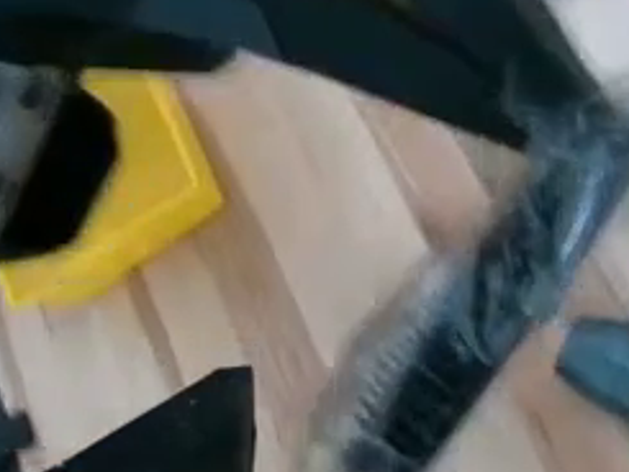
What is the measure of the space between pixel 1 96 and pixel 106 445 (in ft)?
0.293

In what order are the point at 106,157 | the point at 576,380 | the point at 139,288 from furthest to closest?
the point at 139,288 > the point at 576,380 > the point at 106,157

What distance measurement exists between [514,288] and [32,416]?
0.539m

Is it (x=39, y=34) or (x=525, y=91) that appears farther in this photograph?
(x=39, y=34)

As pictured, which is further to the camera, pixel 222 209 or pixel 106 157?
pixel 222 209

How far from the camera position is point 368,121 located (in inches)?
20.11

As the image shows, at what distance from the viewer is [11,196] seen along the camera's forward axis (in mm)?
164

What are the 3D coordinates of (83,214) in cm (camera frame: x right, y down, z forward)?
(-4.8, -0.4, 17.9)

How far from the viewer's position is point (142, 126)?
0.583 metres

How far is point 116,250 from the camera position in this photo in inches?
20.62

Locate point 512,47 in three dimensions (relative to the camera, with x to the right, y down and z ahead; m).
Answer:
(0.024, -0.023, 0.099)

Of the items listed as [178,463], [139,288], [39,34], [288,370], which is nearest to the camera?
[178,463]

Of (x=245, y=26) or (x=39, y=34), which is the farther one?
(x=39, y=34)

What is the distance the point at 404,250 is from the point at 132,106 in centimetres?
22.5

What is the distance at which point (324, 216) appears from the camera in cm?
51.0

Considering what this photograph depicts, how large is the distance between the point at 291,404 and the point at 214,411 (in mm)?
412

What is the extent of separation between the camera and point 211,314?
1.749 ft

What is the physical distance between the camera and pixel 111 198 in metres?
0.584

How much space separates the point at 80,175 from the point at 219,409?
0.097 meters

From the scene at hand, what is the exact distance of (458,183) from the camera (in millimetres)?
475

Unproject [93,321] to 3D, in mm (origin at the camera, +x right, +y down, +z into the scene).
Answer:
(-148, 59, 574)

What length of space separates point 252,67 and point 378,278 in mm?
173

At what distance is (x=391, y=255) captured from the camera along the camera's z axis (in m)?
0.485
